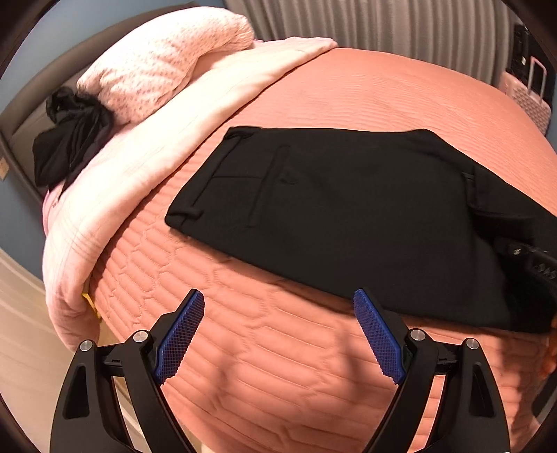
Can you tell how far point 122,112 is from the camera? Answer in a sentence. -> The image puts point 122,112 at a depth of 451 mm.
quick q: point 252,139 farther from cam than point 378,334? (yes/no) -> yes
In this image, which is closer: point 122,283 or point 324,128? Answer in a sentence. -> Of point 122,283 and point 324,128, the lower depth value goes to point 122,283.
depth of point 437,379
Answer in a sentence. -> The distance between the lens and point 437,379 is 114 mm.
